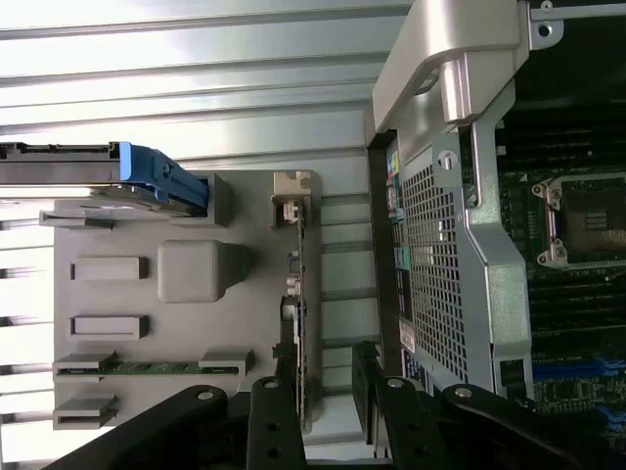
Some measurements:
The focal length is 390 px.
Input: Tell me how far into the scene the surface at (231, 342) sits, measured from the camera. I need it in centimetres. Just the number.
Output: 31.4
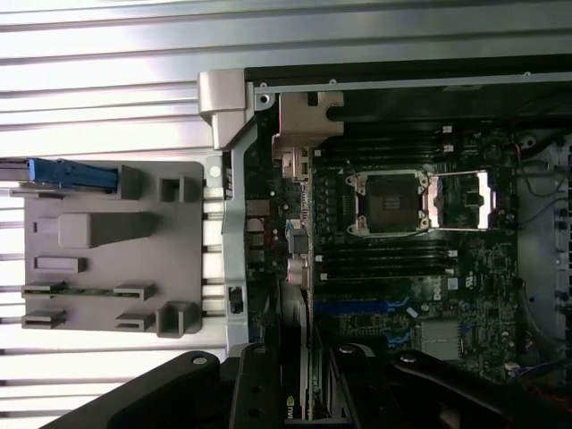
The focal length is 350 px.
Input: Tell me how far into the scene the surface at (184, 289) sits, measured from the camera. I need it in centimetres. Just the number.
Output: 42.4
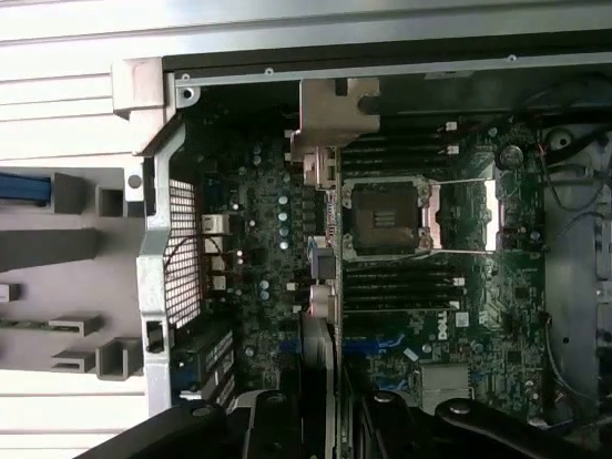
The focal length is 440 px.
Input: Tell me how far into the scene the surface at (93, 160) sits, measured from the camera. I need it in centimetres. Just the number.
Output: 44.0
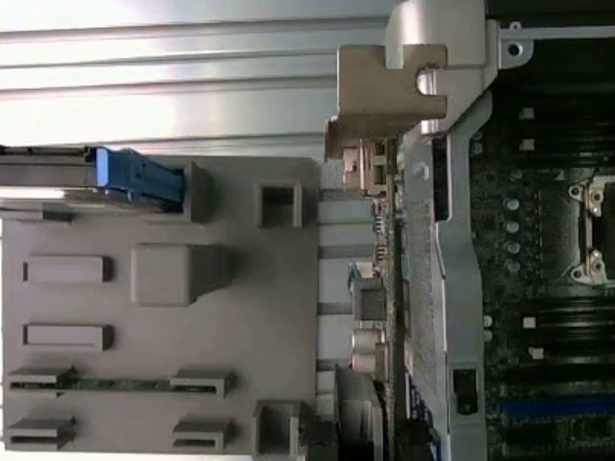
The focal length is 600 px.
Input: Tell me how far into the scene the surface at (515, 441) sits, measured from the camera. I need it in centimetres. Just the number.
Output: 39.3
